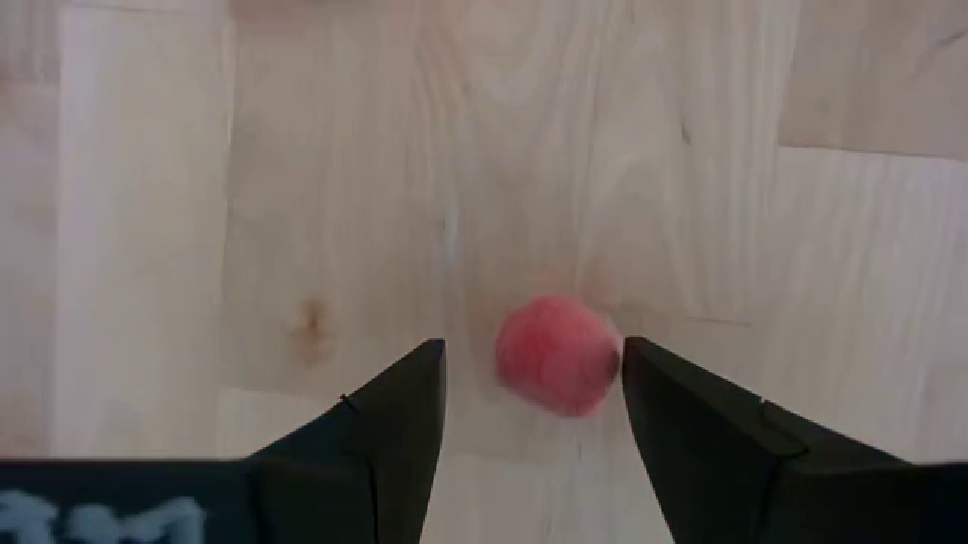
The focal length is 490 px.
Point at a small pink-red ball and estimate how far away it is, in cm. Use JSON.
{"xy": [558, 355], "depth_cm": 12.0}
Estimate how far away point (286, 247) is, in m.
0.130
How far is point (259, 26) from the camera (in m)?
0.125
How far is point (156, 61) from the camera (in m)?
0.126
